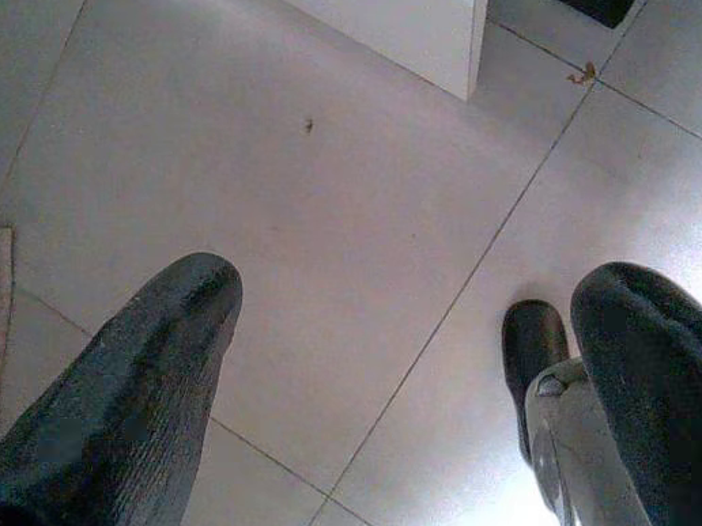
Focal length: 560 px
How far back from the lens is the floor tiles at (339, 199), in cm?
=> Around 65.1 cm.
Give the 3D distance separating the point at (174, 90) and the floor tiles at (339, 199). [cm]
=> Estimated: 24.9 cm.
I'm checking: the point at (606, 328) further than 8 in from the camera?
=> No
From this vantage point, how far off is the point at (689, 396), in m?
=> 0.068 m or so.
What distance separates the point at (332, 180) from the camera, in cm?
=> Depth: 65.2 cm.
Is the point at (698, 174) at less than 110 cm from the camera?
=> Yes
